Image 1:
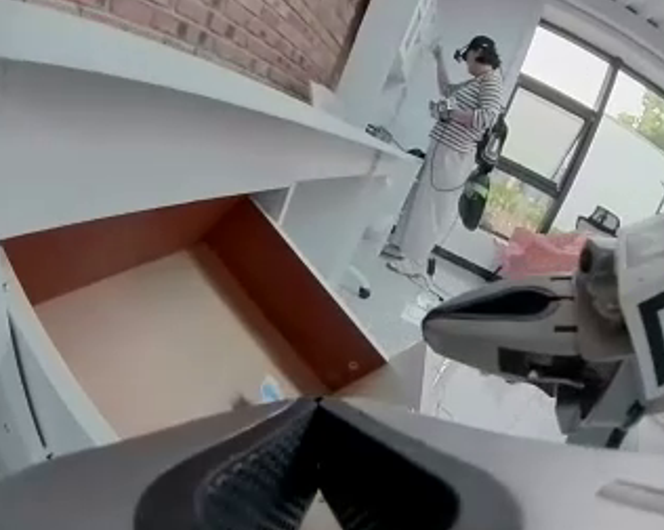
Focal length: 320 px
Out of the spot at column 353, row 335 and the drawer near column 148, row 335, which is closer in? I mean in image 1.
the drawer near column 148, row 335

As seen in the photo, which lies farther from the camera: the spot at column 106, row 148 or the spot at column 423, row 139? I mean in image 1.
the spot at column 423, row 139

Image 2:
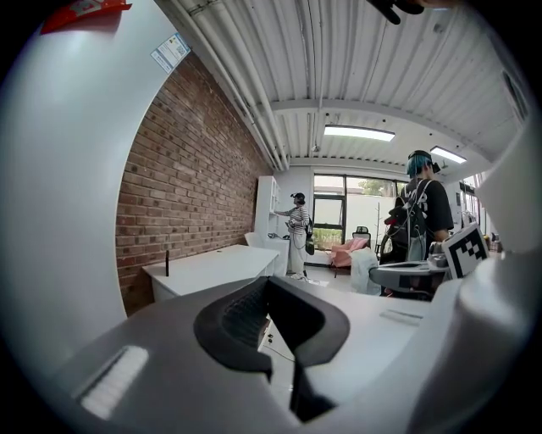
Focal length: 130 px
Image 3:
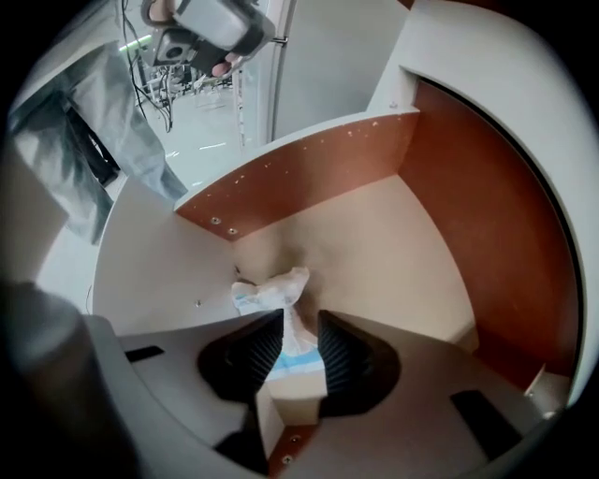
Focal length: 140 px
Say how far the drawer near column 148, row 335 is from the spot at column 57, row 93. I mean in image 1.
around 24.4 cm

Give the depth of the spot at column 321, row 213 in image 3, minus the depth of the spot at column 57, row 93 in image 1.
9.7 cm

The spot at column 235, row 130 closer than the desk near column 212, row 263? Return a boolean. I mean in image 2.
false

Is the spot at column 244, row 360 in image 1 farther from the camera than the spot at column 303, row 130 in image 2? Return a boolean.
false

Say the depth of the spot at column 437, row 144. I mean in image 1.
around 190.0 cm

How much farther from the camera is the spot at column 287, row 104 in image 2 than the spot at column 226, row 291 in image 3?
135.3 cm

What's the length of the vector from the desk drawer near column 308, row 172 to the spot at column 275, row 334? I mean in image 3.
around 15.4 cm

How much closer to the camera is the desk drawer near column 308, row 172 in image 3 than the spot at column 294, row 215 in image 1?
80.1 cm

